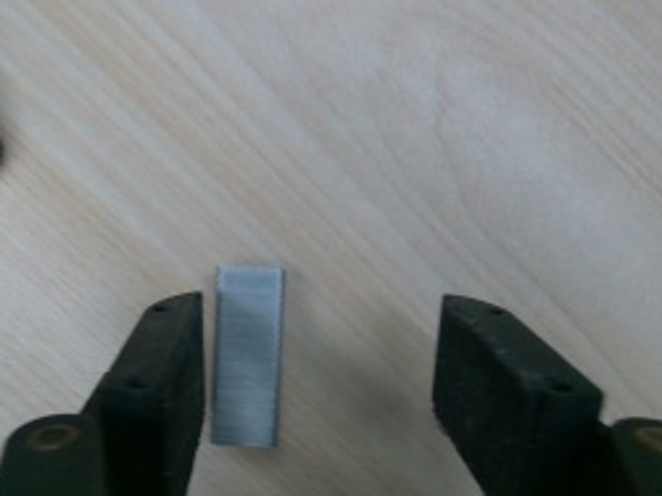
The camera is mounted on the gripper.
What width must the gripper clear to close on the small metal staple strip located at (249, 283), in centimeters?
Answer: 1.1 cm.
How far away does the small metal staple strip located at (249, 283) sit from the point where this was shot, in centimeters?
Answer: 9.6 cm.
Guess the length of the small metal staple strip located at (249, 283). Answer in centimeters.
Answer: 3.3 cm.
